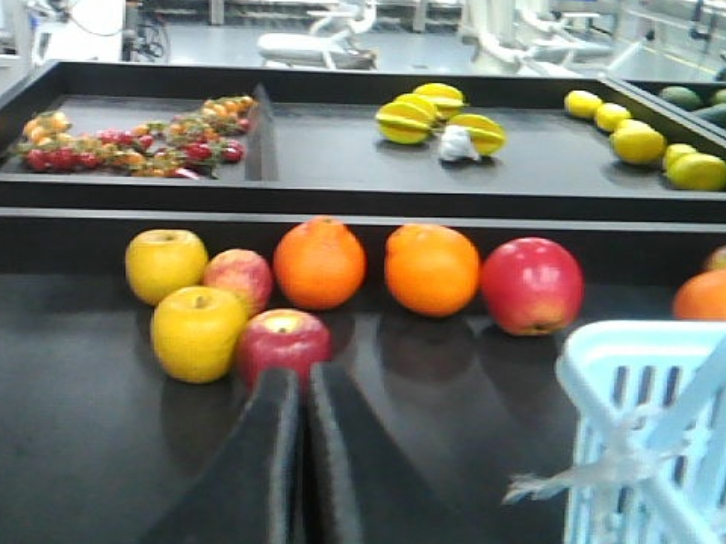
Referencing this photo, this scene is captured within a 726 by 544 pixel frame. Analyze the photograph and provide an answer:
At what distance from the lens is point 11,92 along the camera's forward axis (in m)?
1.192

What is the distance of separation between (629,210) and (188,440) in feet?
2.103

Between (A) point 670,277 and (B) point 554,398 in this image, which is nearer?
(B) point 554,398

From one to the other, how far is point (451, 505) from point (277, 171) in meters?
0.708

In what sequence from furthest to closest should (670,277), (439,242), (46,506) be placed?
(670,277) > (439,242) > (46,506)

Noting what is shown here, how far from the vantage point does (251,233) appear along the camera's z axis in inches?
31.02

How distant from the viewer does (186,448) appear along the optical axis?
1.802 ft

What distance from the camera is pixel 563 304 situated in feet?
2.325

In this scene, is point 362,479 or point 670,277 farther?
point 670,277

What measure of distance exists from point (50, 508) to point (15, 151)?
75.6 centimetres

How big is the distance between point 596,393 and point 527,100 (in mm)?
1284

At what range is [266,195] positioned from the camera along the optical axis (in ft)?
2.898

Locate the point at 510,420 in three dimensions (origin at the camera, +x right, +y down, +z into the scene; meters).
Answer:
(0.117, 0.119, 0.623)

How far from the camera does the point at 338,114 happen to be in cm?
147.6

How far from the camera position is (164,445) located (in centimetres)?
55.0

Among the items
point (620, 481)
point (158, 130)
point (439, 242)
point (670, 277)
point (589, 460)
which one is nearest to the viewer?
point (620, 481)

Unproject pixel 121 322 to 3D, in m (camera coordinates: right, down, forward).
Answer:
(-0.231, 0.049, 0.703)

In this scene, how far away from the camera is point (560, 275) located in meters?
0.708

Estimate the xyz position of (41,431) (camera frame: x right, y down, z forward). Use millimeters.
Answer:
(-239, 119, 550)

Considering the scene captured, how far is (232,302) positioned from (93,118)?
854 mm

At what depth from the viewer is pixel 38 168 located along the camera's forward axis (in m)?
1.052

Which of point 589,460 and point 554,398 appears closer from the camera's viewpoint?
point 589,460

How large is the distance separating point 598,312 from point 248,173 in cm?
56.0
